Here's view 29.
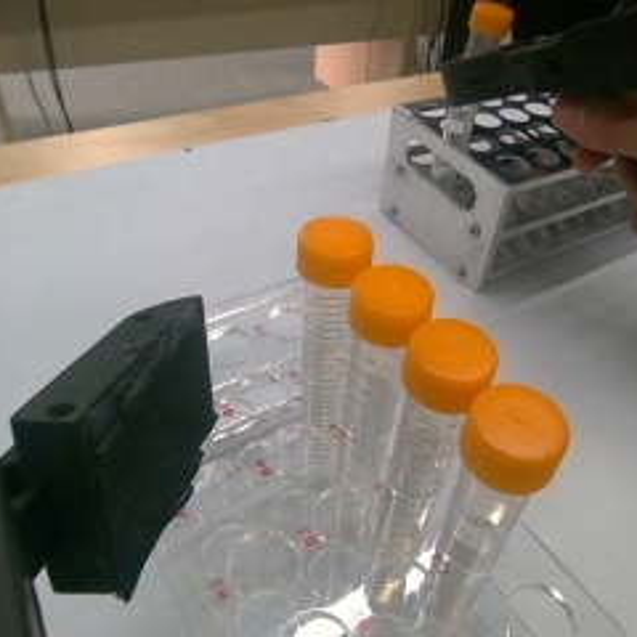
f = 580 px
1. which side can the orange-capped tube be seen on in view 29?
right
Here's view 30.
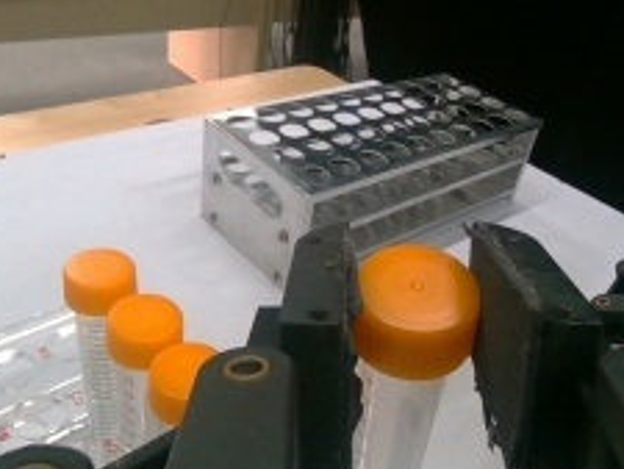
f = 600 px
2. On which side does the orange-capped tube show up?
right
